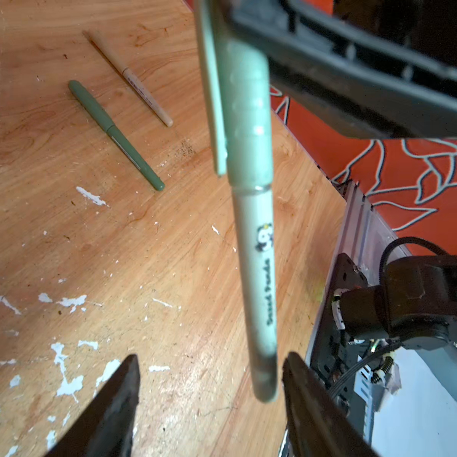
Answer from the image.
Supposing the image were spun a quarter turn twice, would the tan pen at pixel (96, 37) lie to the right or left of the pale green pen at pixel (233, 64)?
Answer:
Right.
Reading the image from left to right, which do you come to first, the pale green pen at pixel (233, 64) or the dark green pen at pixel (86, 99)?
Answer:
The dark green pen.
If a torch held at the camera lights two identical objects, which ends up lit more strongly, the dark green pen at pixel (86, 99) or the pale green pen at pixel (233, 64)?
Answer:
The pale green pen.
